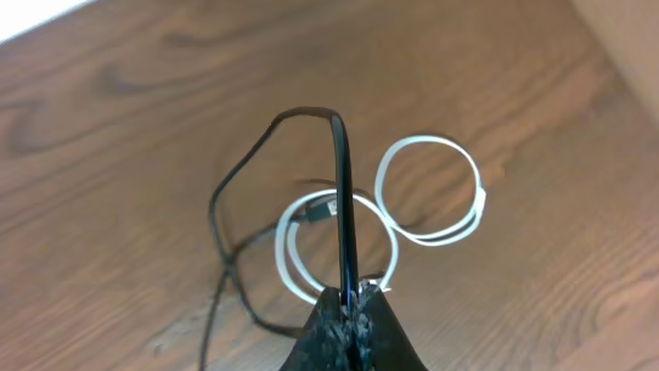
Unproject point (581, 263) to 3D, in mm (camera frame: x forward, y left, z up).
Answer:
(380, -252, -78)

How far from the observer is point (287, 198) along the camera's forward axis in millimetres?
371

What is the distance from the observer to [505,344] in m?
0.366

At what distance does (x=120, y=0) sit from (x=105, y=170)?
0.166m

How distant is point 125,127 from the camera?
37.1cm

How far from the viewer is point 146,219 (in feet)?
1.185

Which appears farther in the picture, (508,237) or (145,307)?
(508,237)

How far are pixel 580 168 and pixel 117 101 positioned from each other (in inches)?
18.10

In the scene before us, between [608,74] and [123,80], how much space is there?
1.624 feet

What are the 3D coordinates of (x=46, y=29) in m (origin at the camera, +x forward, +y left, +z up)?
(0.378, 0.265, 0.146)

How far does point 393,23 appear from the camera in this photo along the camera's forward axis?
0.400 meters

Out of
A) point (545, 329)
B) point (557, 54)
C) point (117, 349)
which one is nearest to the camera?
point (117, 349)

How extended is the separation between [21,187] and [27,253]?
0.058 m

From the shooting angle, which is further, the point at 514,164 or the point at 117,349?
the point at 514,164

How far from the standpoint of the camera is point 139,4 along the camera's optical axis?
0.387 m

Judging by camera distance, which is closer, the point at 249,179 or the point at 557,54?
the point at 249,179

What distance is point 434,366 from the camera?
360 millimetres

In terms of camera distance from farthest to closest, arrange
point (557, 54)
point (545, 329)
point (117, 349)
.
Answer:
1. point (557, 54)
2. point (545, 329)
3. point (117, 349)

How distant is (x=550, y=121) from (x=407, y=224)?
18.7 centimetres

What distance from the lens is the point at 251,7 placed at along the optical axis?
0.393 m

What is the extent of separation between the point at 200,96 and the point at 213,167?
6.9 cm

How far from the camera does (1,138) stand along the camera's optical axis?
1.189 feet

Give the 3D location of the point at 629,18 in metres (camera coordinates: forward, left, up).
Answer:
(0.378, -0.299, 0.166)
